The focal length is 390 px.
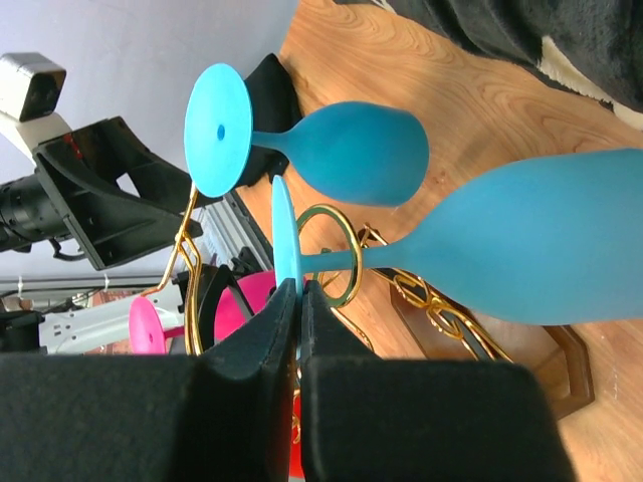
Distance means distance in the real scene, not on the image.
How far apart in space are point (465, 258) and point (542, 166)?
0.057m

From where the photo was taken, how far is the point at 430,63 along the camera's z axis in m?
0.448

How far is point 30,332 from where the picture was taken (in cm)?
52.9

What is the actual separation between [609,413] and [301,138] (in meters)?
0.326

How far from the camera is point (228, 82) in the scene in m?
0.214

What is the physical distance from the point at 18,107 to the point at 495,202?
0.327 metres

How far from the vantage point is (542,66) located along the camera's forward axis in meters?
0.240

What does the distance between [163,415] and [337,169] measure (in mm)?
248

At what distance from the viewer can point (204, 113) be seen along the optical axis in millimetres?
234

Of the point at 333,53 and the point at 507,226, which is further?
the point at 333,53

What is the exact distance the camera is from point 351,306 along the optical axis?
53.6cm

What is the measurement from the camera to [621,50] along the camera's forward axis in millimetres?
183

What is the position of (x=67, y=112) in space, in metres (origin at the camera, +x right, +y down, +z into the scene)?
(-0.416, -0.208, 0.641)

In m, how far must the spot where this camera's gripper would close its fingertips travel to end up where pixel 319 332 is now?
0.058

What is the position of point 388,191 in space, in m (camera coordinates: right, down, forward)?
(0.052, -0.035, 0.294)

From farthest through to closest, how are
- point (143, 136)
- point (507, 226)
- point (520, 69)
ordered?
1. point (143, 136)
2. point (520, 69)
3. point (507, 226)

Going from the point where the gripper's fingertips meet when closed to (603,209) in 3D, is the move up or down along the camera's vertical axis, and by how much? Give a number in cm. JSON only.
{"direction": "up", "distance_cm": 3.1}

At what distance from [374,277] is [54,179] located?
0.360 meters

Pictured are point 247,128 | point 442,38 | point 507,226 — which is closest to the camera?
point 507,226

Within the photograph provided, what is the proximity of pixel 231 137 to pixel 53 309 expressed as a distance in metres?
0.828

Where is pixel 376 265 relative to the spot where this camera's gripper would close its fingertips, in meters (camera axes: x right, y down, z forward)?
(0.031, -0.008, 0.017)

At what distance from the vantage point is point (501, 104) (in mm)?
384

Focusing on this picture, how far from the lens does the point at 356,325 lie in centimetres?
52.6

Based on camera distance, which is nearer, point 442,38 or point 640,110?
point 640,110

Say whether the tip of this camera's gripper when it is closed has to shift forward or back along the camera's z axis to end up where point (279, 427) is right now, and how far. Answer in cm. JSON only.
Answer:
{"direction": "back", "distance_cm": 8.3}

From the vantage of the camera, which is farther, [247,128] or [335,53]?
[335,53]

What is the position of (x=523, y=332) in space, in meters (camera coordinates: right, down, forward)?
(0.186, 0.086, 0.351)
